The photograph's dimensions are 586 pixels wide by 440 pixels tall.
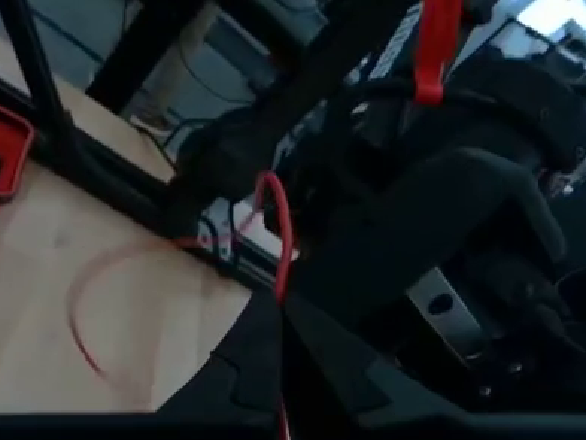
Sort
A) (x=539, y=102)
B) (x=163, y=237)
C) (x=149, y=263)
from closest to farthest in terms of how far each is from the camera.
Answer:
(x=539, y=102), (x=149, y=263), (x=163, y=237)

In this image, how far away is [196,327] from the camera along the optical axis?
510 mm

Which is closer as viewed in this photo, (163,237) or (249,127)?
(249,127)

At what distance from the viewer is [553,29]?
4948 millimetres

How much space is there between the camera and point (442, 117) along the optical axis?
215mm

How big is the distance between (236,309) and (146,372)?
0.563ft

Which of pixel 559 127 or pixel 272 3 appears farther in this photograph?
pixel 272 3

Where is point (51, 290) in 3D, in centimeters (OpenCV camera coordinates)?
(-21.5, 6.2, 40.5)

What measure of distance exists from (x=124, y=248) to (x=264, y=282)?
20.0cm

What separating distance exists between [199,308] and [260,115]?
221mm

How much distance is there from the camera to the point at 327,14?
0.437 metres

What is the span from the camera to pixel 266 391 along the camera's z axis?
62mm

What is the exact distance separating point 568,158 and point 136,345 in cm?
37.2

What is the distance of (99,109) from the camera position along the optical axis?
64.1 centimetres

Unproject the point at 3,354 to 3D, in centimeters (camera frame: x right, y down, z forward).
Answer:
(-21.9, 10.2, 33.8)

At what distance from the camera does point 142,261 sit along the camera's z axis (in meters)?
0.514

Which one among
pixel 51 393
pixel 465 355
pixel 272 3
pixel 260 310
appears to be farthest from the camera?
pixel 272 3

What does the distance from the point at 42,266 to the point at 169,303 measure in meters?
0.139

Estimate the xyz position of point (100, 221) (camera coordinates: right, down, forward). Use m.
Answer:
(-0.210, 0.002, 0.506)

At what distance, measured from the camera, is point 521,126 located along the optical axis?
0.205 m

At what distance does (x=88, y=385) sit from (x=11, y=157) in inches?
8.63

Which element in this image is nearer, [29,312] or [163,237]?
[29,312]

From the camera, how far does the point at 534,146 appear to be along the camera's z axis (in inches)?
8.11
